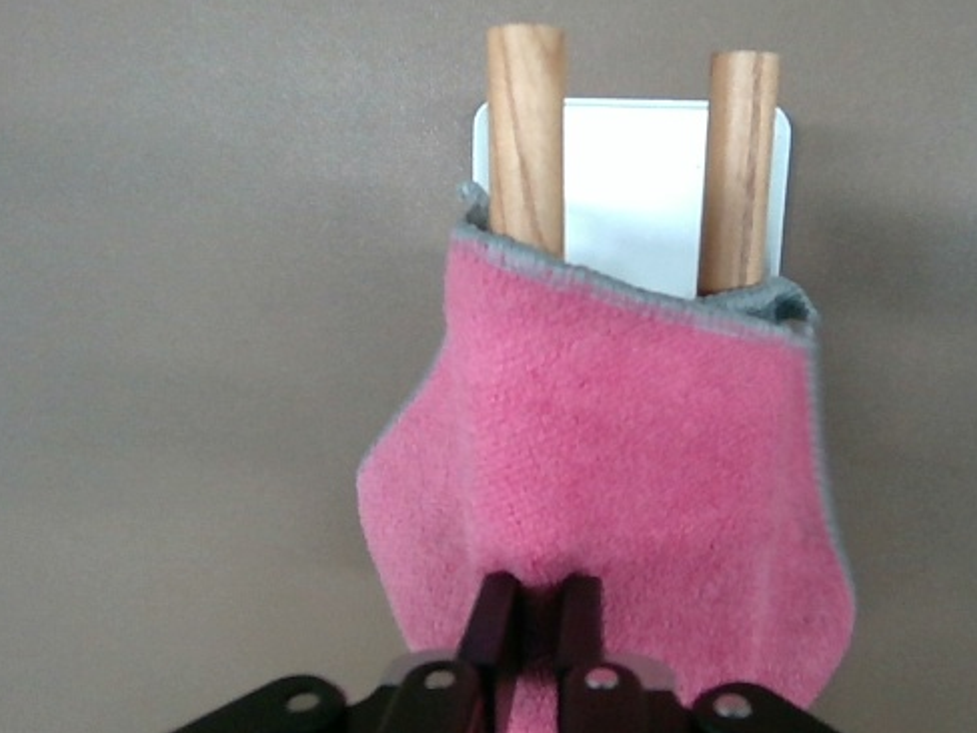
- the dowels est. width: 0.014 metres
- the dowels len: 0.039 metres
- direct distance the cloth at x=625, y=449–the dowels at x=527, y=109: 0.068 metres
